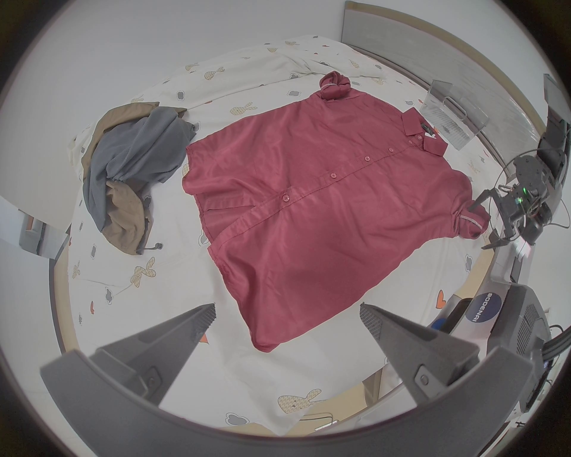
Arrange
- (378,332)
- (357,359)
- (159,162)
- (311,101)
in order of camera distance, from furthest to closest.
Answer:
(311,101) → (159,162) → (357,359) → (378,332)

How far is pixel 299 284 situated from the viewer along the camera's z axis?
0.718 feet

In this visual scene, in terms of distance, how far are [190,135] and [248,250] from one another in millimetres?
377

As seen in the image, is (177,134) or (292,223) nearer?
(292,223)

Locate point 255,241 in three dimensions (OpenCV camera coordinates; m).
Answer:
(-0.049, 0.020, 0.245)

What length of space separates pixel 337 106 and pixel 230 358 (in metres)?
0.612

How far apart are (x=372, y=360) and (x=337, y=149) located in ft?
1.336

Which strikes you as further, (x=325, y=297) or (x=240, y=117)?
(x=240, y=117)

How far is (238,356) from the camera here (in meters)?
0.192

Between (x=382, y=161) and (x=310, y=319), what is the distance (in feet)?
1.128

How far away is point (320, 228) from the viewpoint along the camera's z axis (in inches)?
9.87

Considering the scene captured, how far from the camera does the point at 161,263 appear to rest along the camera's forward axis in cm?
25.0

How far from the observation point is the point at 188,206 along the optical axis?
0.941ft

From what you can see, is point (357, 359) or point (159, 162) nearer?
point (357, 359)

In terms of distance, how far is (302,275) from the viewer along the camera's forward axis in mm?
224

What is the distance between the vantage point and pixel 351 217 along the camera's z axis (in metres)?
0.255

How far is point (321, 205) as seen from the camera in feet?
0.867

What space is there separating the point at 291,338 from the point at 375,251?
0.184 m

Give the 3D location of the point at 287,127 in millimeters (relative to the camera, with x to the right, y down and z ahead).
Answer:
(5, -235, 319)

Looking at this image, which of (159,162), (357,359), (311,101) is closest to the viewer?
(357,359)

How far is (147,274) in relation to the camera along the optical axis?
0.797 feet

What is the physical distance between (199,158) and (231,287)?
0.302 meters

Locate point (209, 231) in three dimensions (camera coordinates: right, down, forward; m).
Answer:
(-0.129, 0.005, 0.245)
